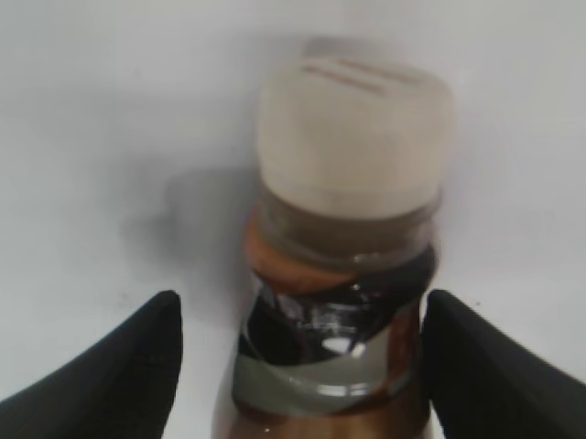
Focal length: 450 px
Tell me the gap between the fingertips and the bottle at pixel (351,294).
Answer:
Roughly 5.4 centimetres.
